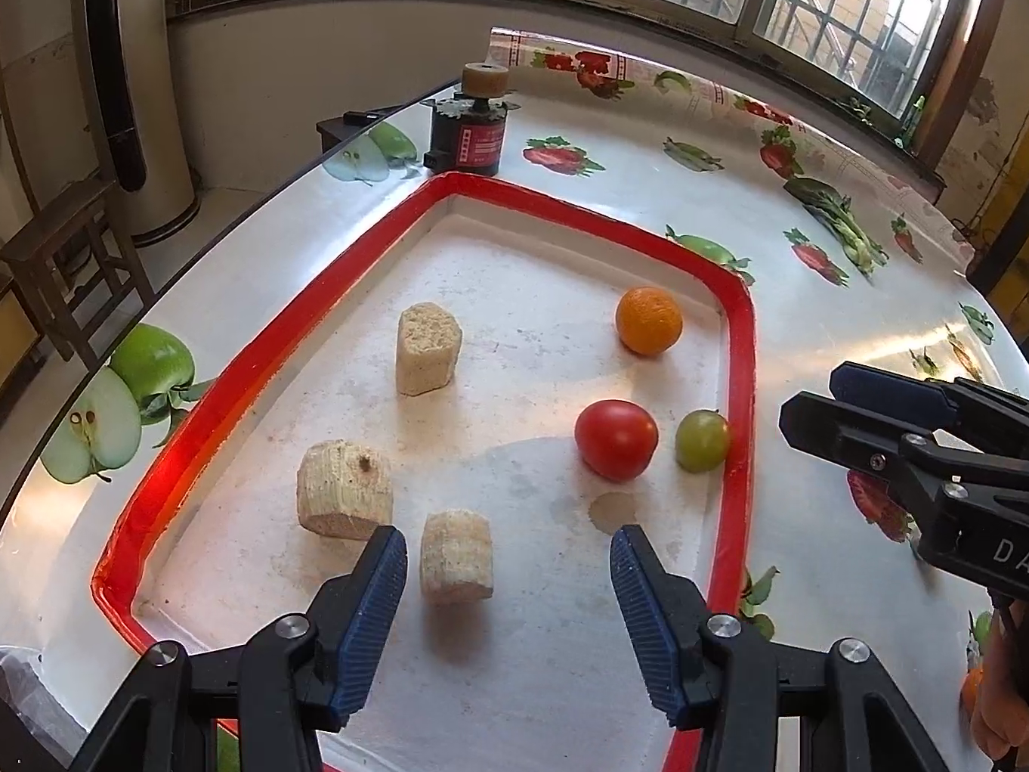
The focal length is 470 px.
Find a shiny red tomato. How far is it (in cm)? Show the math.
Pixel: (616, 435)
Edges: (576, 419), (651, 456)
Span in the image = √((651 - 576)² + (456 - 419)²) = 84 px
Real span ≈ 3.3 cm
Depth = focal length × real span / span in the image = 470 × 3.3 / 84 = 18.5 cm
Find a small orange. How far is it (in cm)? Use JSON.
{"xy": [650, 316], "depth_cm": 21.6}
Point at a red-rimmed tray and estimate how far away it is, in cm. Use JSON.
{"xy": [528, 234], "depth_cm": 28.5}
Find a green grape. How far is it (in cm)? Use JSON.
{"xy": [704, 435], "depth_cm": 18.7}
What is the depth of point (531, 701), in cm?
13.6
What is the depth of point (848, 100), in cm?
86.1
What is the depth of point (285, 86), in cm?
119.4
